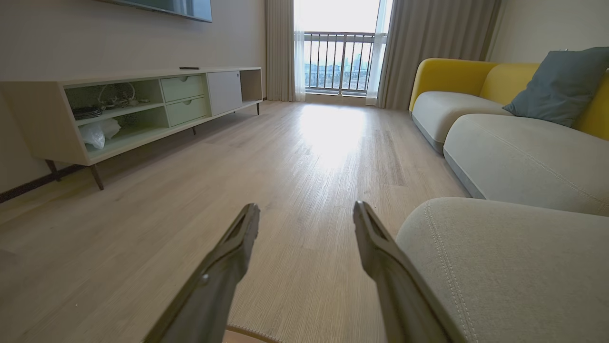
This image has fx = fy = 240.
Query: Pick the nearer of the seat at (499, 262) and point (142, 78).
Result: The seat at (499, 262)
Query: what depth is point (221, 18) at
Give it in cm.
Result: 236.1 centimeters
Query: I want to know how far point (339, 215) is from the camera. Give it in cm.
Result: 101.2 centimeters
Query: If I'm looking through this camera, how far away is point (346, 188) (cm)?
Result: 122.0 centimeters
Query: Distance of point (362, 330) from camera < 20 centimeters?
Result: No
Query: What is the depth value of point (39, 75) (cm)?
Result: 106.2 centimeters
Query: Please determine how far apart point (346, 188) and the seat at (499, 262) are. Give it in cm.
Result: 90.8 centimeters
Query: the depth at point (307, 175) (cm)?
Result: 134.4 centimeters
